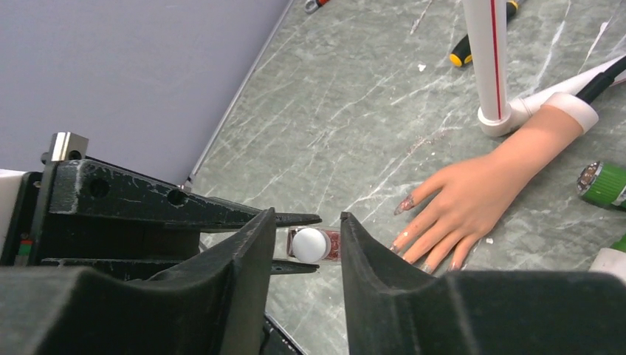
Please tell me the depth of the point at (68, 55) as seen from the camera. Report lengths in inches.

18.8 inches from the camera.

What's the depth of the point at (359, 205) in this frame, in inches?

Depth: 18.1 inches.

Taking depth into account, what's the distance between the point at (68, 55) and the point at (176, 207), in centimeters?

I'd say 49.2 centimeters.

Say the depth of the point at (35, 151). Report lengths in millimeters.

The camera is 495 millimeters from the point at (35, 151).

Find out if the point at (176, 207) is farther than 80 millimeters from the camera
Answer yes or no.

Yes.

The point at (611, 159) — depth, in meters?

Looks like 0.332 meters.

